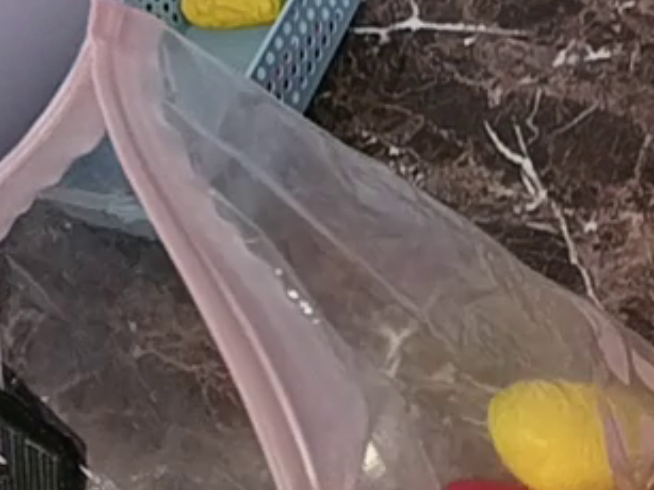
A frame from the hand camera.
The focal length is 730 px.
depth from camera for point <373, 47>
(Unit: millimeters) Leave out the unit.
580

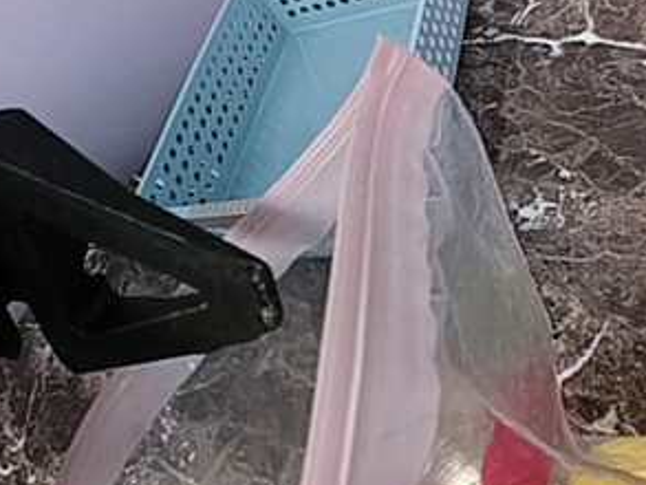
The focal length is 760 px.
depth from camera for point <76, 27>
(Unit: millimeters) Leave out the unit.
685

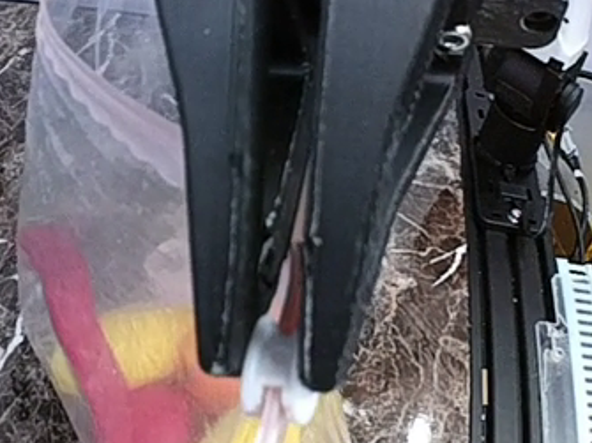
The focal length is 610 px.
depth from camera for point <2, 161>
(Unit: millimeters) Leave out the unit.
504

